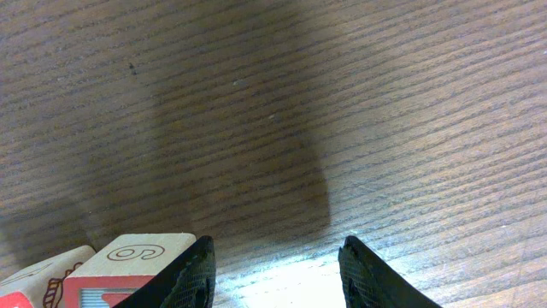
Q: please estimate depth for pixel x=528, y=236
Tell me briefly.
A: 0.113 meters from the camera.
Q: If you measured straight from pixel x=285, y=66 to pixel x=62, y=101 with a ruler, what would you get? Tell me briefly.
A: 0.083 meters
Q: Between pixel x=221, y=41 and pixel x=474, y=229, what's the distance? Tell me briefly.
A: Close to 0.124 meters.
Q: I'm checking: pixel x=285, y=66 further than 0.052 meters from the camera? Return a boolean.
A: true
